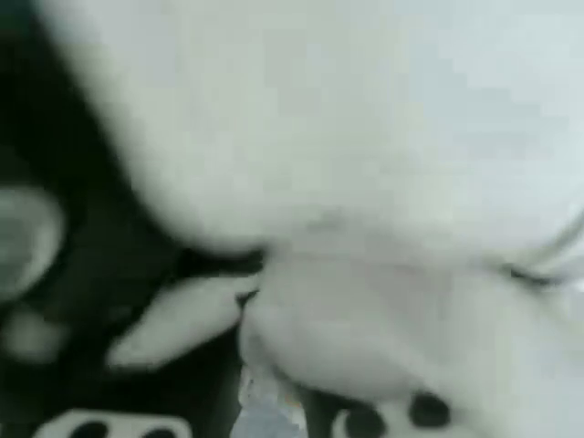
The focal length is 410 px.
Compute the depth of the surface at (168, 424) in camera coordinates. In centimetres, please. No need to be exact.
roughly 7 cm

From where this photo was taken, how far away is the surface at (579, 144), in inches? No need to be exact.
roughly 5 in

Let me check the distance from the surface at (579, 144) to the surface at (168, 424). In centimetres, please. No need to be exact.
roughly 14 cm

